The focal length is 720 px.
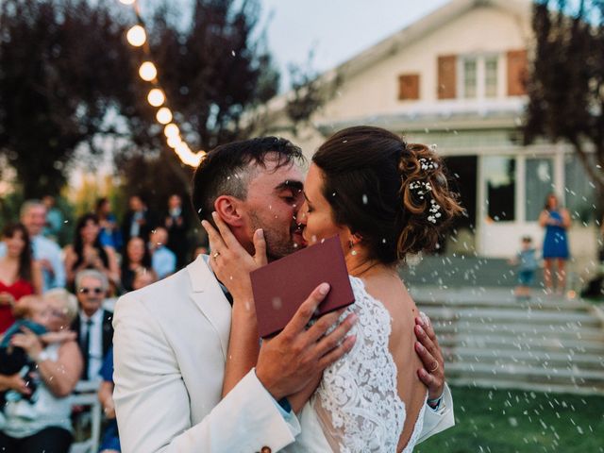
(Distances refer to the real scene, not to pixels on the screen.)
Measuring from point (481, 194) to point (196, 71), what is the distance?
28.6 ft

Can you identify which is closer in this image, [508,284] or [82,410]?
[82,410]

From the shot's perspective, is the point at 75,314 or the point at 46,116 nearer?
the point at 75,314

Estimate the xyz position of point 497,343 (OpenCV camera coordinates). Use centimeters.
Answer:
(295, 176, 1090)

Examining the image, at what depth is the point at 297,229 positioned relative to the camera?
104 inches

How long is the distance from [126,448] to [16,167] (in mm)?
20789

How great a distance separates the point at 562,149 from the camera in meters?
19.4

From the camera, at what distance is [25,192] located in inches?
834

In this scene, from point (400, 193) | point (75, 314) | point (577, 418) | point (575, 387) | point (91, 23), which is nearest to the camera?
point (400, 193)

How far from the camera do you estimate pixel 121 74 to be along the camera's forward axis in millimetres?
19672

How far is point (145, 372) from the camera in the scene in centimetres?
218

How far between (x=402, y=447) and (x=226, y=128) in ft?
42.7

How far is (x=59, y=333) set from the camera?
17.1 ft

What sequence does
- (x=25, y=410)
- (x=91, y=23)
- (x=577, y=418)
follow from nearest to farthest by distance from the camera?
(x=25, y=410), (x=577, y=418), (x=91, y=23)

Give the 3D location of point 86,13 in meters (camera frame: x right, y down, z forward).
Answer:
(-6.08, -6.00, 20.39)

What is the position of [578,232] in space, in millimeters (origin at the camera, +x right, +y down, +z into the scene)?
(7339, 163, 19219)

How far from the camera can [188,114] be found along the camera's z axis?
46.4ft

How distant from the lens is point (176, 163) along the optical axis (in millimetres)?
13078

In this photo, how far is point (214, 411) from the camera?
205 cm

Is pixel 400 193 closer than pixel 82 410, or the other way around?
pixel 400 193

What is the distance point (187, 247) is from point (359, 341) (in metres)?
9.56

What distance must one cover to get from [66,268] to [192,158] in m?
2.62

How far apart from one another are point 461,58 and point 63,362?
18.7 m
